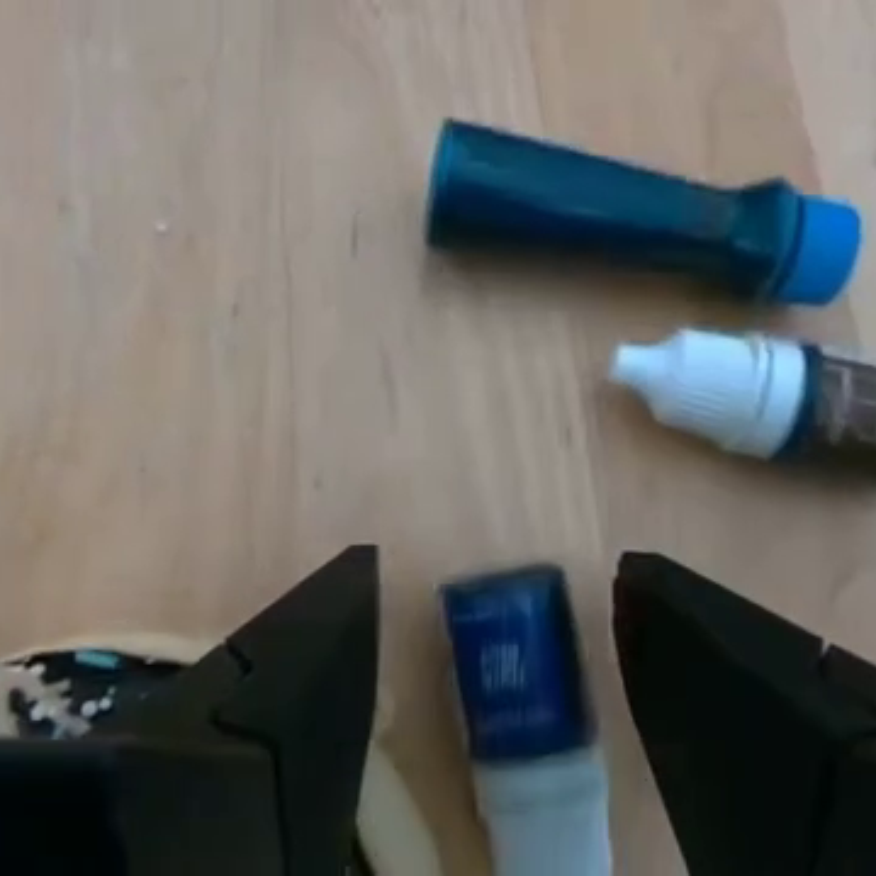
Compute the lateral displacement of the blue tube @ [762, 239] from the center of the fingertips. (Unit: centimetres) Answer: right: 4.0
would 0.9 cm of forward travel leave the gripper short of the blue tube @ [762, 239]
Write 1 for yes and 0 for no. Answer: 1
